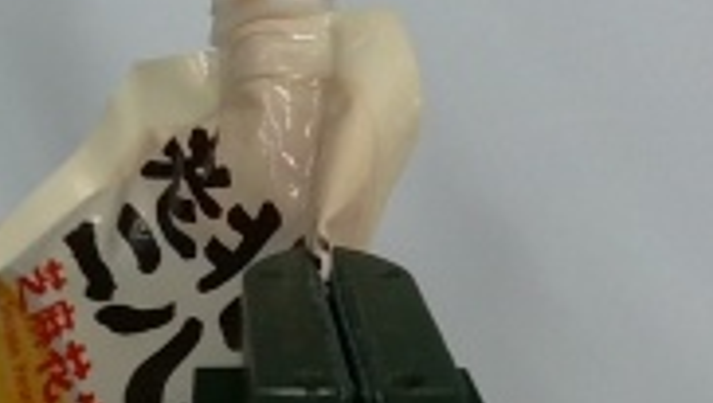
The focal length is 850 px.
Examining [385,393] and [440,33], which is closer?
[385,393]

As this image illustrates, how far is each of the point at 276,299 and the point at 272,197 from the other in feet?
0.069

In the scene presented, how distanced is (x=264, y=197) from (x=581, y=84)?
0.182 m

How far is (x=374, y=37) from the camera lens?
0.123 metres

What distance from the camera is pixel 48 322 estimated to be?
0.115m

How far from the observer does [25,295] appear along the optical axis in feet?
0.396

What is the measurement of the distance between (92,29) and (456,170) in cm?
11.1

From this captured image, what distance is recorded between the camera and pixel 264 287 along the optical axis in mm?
97

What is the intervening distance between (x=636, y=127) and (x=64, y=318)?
0.200m

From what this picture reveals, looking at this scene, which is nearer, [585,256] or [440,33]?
[585,256]

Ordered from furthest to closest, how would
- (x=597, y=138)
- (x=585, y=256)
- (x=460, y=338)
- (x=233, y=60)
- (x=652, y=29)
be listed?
(x=652, y=29)
(x=597, y=138)
(x=585, y=256)
(x=460, y=338)
(x=233, y=60)

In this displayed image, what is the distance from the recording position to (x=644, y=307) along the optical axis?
23.4cm

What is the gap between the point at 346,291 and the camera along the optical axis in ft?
0.320

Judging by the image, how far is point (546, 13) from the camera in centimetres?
28.5

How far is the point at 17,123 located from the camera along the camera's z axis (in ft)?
0.713

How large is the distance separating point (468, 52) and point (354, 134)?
0.165 meters

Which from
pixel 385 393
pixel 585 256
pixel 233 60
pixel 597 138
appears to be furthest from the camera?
pixel 597 138

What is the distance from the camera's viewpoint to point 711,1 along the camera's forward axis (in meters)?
0.306

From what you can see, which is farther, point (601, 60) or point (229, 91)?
point (601, 60)

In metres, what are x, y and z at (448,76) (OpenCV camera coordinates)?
(0.026, -0.037, 0.261)

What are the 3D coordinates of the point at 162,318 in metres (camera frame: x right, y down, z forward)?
(-0.026, 0.016, 0.112)

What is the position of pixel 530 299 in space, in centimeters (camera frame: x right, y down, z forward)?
(4.4, 2.6, 22.7)

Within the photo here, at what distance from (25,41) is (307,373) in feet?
0.610
